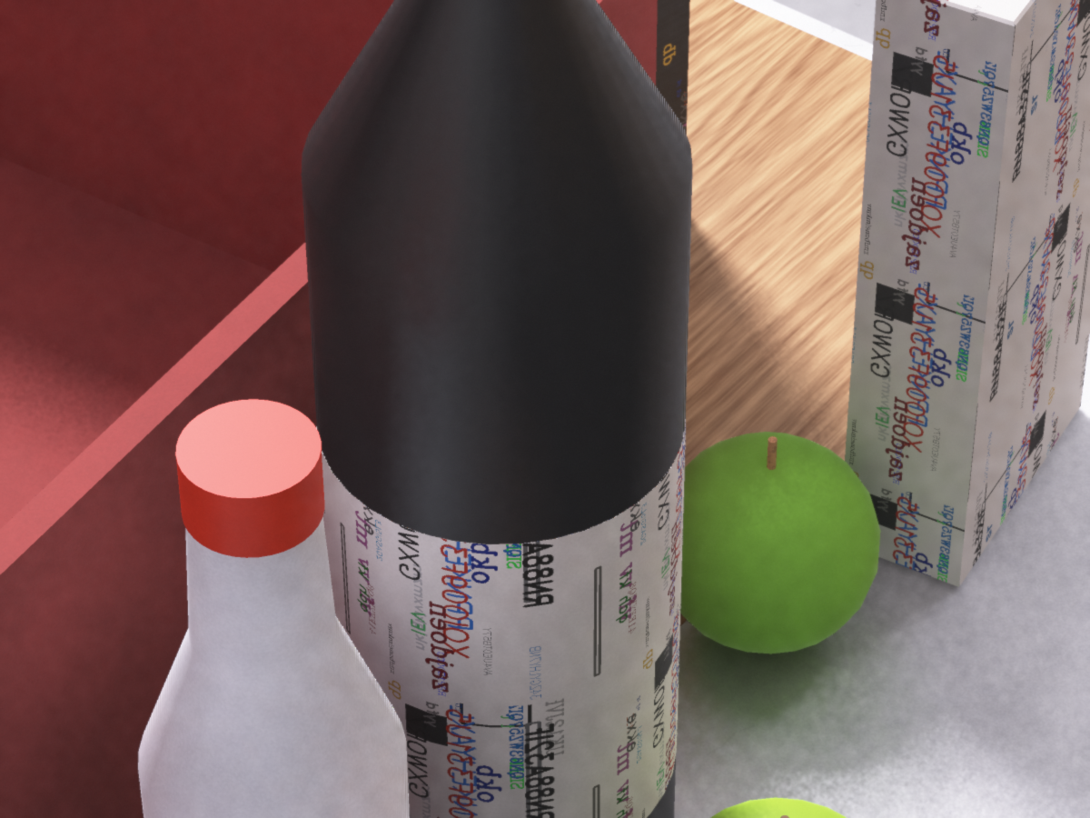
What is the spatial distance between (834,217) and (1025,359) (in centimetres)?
15.6

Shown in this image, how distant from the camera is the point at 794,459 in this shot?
3.349ft

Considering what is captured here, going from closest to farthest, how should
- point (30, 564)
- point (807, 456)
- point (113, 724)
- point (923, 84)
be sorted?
point (30, 564), point (113, 724), point (923, 84), point (807, 456)

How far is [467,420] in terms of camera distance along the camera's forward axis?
2.728 ft

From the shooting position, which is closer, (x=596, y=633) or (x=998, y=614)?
(x=596, y=633)

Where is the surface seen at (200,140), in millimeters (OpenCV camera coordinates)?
(-106, -83, 1147)

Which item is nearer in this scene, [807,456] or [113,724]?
[113,724]

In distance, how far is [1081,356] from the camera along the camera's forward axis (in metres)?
1.101

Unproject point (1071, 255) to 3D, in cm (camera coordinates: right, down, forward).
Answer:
(14.9, -4.3, 105.3)

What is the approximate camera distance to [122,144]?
1169 millimetres

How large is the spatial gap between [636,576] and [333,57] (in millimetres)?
265

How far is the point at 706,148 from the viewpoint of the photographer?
3.985ft

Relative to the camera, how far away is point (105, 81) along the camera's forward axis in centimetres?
115.5

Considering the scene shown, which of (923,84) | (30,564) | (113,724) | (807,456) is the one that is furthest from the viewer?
(807,456)

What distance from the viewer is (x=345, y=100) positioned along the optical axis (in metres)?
0.821

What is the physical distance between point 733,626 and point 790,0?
1906 mm

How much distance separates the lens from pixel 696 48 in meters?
1.255

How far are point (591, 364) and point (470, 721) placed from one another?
0.114 metres

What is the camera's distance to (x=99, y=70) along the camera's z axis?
45.42 inches

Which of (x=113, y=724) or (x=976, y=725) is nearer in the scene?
(x=113, y=724)

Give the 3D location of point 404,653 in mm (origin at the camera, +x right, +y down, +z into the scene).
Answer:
(-34, 58, 890)

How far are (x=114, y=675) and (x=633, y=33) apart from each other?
0.241 m

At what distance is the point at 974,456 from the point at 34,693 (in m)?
0.297
